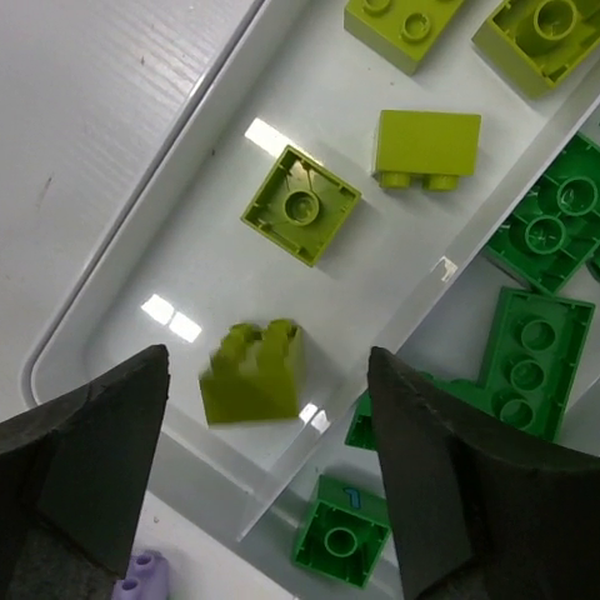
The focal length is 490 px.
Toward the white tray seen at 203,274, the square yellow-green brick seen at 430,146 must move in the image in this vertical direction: down.
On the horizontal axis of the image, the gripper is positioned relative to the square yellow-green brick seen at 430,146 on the left.
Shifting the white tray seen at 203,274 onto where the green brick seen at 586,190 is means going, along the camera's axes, 0.138 meters to the right, 0.027 meters up and 0.040 meters back.
